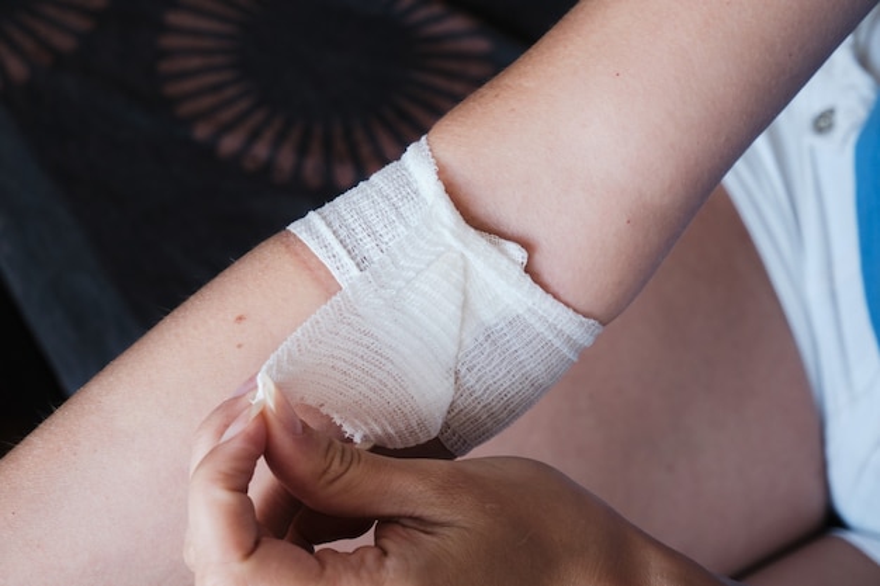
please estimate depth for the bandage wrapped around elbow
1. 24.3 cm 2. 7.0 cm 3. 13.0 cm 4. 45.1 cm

4

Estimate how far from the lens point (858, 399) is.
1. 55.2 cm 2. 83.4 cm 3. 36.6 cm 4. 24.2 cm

1

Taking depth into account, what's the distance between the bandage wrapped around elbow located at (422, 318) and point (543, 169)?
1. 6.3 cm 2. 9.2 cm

1

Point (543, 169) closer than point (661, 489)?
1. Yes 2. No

1

